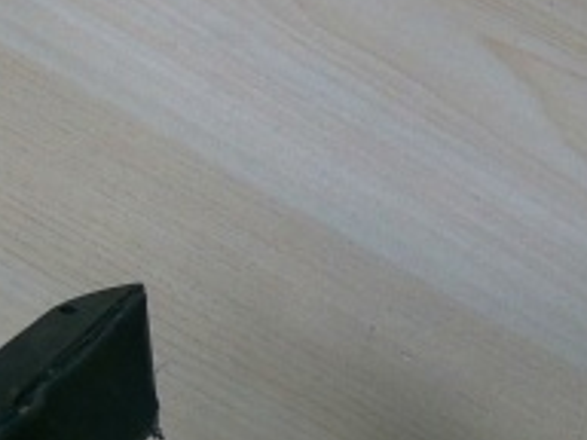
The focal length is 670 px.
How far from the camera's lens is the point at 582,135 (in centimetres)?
17.2

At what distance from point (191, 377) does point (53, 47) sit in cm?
9.5

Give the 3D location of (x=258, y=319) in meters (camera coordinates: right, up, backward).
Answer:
(-0.008, -0.024, -0.161)

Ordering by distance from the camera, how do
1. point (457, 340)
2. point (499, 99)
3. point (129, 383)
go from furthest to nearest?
point (499, 99), point (457, 340), point (129, 383)

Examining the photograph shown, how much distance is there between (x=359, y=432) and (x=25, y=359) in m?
0.094

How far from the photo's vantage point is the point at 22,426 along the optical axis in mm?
66

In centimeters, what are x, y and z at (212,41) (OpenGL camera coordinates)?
(-2.1, 4.7, -18.5)

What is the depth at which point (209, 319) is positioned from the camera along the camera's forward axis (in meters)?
0.161

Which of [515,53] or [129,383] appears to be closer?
[129,383]

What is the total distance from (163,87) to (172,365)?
0.237 feet

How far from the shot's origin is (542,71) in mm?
178

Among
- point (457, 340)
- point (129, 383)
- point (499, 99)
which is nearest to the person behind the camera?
point (129, 383)

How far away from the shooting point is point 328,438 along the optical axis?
0.495 feet

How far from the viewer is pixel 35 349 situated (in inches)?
3.02

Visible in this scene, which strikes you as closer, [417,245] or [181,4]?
[417,245]

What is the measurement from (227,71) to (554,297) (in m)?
0.103

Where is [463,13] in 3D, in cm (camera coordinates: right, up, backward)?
(4.8, 5.8, -18.5)

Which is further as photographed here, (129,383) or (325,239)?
(325,239)

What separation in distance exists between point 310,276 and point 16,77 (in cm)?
9.2

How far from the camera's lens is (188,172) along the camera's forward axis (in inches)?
6.84

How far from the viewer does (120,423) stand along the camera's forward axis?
0.282ft

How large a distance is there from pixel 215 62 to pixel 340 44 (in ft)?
0.111

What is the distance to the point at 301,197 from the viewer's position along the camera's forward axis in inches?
6.70
